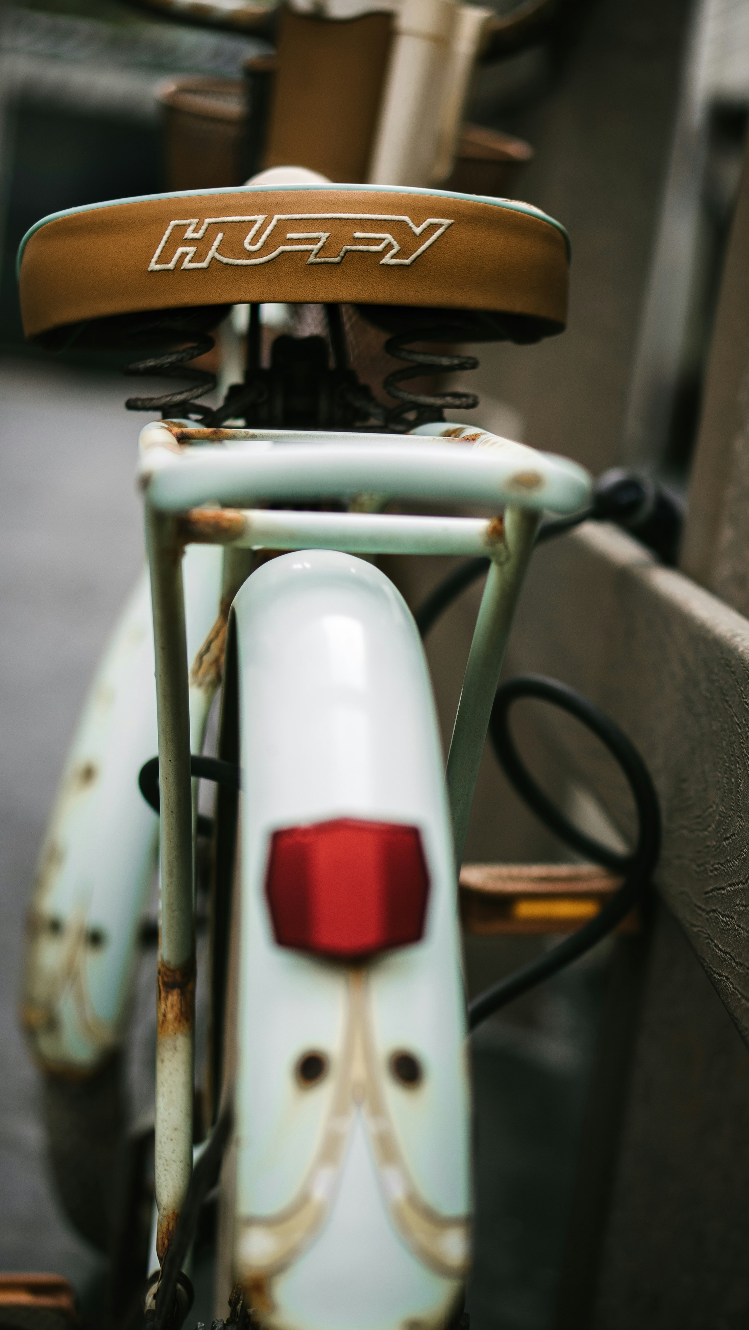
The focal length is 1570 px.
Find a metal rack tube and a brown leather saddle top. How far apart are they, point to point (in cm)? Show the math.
Metal rack tube: at (484, 668), depth: about 63.6 cm
Brown leather saddle top: at (298, 257), depth: about 66.6 cm
Gap across the image: about 19.1 cm
Depth gap = 66.6 - 63.6 = 3.0 cm
Straight-line distance = sqrt(gap across the image^2 + depth gap^2) = sqrt(19.1^2 + 3.0^2) = 19.3 cm
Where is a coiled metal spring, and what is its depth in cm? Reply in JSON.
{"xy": [430, 366], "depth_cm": 75.6}
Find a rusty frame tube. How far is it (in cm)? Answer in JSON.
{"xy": [173, 882], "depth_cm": 64.9}
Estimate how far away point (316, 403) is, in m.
0.777
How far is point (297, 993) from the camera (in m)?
0.553
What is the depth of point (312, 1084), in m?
0.547
